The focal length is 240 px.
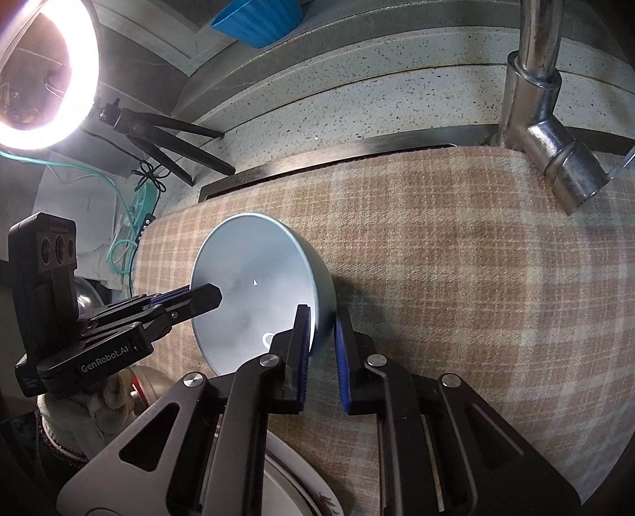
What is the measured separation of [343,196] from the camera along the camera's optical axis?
19.0 centimetres

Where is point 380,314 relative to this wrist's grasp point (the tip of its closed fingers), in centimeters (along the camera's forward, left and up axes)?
(2.8, -4.1, -0.6)

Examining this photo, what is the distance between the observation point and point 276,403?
0.063 metres

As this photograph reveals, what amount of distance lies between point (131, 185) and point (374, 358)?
750 mm

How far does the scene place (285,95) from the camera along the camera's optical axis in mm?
275

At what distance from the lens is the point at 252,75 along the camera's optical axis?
0.813 feet

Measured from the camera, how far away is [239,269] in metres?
0.171

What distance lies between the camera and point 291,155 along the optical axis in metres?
0.268

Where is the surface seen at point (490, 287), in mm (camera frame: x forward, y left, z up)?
(124, -107, -23)

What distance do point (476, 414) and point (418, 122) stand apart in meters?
0.236

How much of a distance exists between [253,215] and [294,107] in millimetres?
222

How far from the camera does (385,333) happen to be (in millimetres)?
153

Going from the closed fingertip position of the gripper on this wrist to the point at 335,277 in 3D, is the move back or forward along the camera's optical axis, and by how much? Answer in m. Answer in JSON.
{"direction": "forward", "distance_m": 0.049}

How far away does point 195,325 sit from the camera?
15.7 cm

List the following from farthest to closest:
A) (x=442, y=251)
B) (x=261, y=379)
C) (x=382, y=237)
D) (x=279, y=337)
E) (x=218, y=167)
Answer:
(x=218, y=167)
(x=382, y=237)
(x=442, y=251)
(x=279, y=337)
(x=261, y=379)

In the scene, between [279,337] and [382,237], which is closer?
[279,337]

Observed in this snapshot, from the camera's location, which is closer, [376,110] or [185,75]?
[376,110]

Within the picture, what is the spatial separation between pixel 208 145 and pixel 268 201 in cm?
24.6

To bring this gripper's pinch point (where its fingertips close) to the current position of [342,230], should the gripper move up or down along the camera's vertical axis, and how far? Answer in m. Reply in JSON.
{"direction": "up", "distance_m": 0.052}

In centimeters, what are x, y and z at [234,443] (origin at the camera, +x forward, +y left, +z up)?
(4.1, 2.0, -4.5)

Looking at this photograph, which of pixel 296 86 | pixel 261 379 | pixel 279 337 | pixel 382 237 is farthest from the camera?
pixel 296 86

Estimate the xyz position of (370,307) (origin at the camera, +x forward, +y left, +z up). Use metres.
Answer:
(0.161, -0.035, -0.038)

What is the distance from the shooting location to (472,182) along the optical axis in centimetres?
14.0

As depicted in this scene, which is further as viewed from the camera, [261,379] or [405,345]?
[405,345]

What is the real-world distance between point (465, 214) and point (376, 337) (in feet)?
0.334

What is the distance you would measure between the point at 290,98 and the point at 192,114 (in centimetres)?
17.3

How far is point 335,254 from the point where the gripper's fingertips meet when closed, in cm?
6.4
